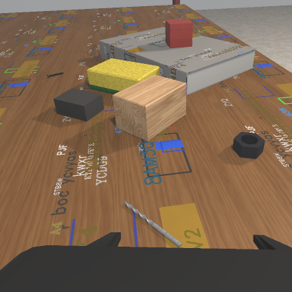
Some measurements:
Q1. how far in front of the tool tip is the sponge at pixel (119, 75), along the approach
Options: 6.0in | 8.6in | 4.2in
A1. 8.6in

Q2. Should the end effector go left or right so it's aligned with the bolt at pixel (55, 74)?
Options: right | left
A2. left

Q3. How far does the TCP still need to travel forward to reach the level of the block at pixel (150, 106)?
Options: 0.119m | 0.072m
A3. 0.119m

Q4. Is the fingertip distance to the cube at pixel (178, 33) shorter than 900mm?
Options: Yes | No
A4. Yes

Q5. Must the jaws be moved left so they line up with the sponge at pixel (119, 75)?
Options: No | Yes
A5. Yes

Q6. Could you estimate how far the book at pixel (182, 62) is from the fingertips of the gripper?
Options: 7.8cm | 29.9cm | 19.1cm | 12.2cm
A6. 29.9cm

